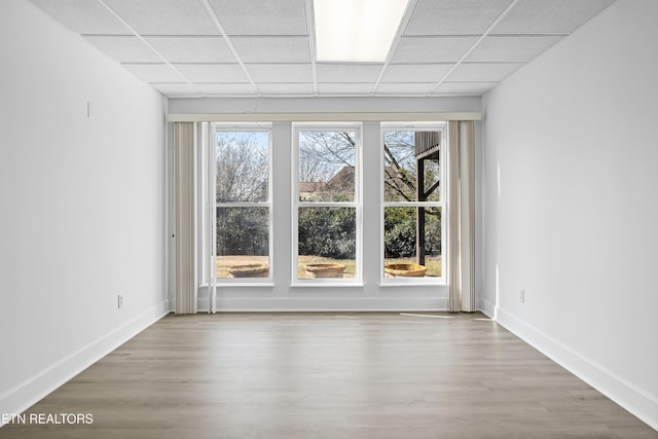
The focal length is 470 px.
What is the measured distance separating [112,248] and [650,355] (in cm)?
396

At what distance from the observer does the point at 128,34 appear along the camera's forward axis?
3.51 meters

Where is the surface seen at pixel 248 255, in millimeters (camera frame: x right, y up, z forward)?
(-965, -430, 5672)

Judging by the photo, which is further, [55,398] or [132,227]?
[132,227]

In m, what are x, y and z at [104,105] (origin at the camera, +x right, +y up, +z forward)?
(-1.85, 0.94, 3.91)

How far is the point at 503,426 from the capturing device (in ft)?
8.48

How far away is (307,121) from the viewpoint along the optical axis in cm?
550

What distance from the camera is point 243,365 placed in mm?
3596

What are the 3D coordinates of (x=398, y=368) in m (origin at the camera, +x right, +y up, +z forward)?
(0.52, -1.11, 3.52)

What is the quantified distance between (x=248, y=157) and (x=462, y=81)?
8.40ft

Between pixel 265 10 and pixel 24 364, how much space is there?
2.67m

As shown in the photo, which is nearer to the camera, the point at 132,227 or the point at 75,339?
the point at 75,339

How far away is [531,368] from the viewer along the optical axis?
355 cm

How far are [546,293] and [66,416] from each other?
11.8 ft

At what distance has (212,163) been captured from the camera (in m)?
5.53

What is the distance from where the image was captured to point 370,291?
559 cm

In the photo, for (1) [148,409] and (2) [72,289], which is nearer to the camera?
(1) [148,409]

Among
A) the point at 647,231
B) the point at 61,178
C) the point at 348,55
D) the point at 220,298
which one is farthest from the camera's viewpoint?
the point at 220,298

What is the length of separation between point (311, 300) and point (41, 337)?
9.94 ft

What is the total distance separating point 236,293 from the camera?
557 cm

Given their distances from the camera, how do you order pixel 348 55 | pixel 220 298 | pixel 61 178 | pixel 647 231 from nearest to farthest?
1. pixel 647 231
2. pixel 61 178
3. pixel 348 55
4. pixel 220 298

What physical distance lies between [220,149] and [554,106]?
3.63 metres

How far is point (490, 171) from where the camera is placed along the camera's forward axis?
5.25 meters
